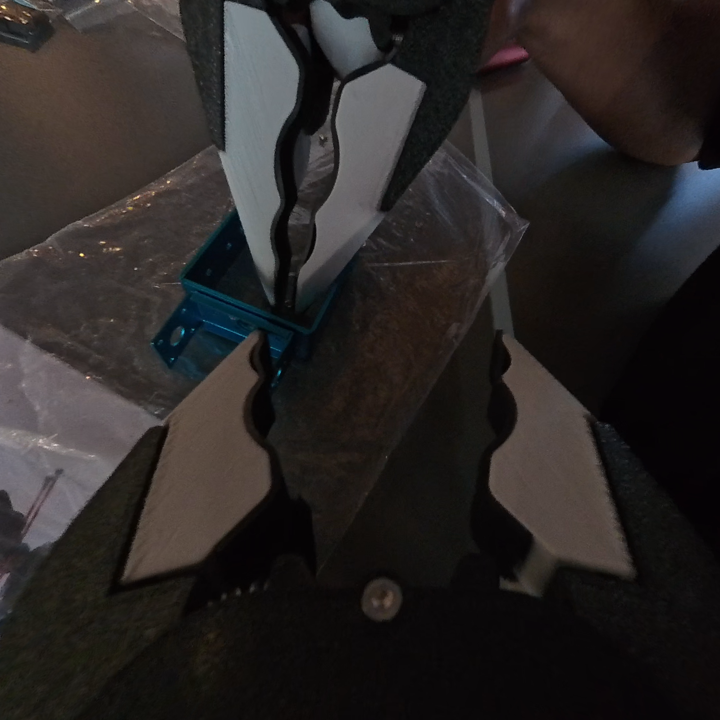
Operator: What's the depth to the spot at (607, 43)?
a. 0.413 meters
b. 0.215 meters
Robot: b.
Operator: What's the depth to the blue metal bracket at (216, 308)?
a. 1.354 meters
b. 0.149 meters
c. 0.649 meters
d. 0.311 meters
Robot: b.
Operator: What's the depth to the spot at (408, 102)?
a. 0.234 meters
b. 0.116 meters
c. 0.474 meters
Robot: b.
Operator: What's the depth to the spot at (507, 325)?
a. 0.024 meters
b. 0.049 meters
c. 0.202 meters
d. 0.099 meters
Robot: c.
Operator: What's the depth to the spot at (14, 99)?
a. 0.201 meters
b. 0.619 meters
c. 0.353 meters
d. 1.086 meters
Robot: a.
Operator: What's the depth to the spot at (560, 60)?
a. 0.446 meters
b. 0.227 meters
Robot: b.
